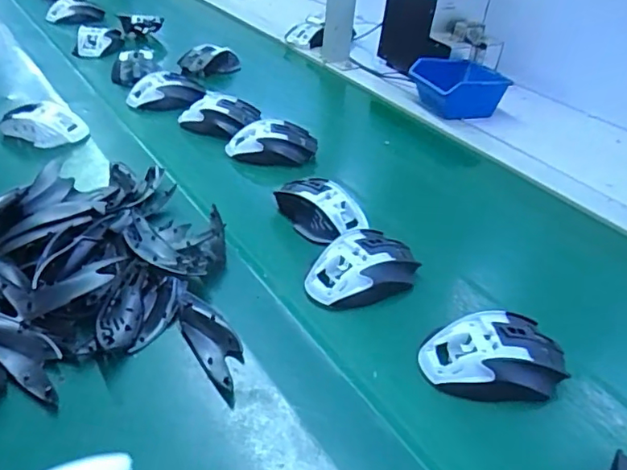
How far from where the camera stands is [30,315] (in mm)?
445

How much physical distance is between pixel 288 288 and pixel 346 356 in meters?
0.09

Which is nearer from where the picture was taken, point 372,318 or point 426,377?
point 426,377

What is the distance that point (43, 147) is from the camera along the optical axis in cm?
69.4

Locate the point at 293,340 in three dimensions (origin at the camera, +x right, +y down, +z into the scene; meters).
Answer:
(-0.017, 0.089, 0.462)

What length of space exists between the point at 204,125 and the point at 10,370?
435 millimetres

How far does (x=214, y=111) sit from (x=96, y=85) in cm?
28.3

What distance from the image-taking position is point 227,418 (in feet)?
1.30

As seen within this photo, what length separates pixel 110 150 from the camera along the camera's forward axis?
70.4 cm

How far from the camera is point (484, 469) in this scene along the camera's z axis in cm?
38.2

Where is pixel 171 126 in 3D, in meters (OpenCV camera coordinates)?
(-0.203, -0.155, 0.787)

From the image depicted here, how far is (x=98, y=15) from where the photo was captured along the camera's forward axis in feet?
3.83

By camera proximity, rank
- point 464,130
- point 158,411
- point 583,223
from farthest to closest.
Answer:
point 464,130 → point 583,223 → point 158,411

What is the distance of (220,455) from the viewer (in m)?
0.37

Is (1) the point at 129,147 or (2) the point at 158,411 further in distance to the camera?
(1) the point at 129,147

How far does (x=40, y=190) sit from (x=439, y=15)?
0.74m

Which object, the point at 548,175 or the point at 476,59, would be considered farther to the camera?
the point at 476,59

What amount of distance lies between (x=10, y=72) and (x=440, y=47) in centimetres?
75.0

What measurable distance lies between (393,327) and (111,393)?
0.24 meters

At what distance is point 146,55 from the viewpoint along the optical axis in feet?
3.04

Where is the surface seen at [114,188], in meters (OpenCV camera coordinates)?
(-0.219, -0.051, 0.606)

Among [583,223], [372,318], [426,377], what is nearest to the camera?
[426,377]

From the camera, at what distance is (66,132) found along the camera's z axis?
69.3 centimetres
